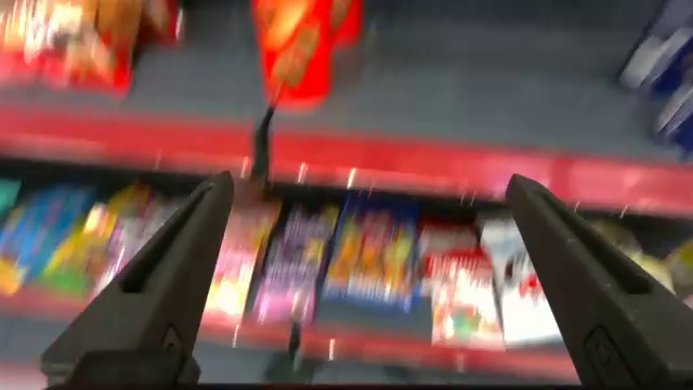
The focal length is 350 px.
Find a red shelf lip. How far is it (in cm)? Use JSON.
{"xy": [323, 156], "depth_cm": 31.5}
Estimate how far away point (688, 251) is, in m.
0.651
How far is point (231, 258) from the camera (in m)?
0.673
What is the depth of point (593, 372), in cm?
8.1
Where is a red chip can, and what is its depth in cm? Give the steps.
Position in the image: (292, 21)
Opposite edges: (260, 54), (329, 54)
Apparent size = 329 − 260 = 69 px
Real size ≈ 6.2 cm
Distance from the camera = focal length × real size / apparent size = 350 × 6.2 / 69 = 31.4 cm
